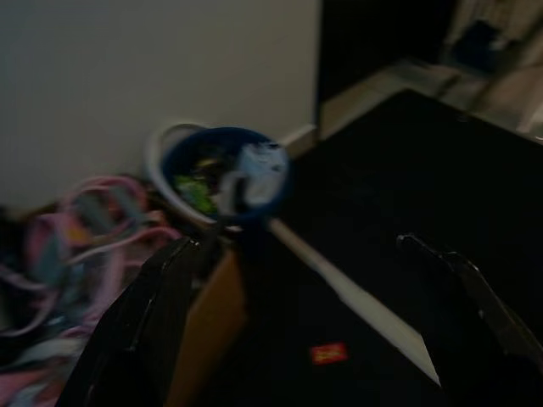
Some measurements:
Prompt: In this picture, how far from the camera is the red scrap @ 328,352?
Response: Around 86 cm

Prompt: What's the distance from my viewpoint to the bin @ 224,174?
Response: Around 86 cm

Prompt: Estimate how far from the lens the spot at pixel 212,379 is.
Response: Around 84 cm

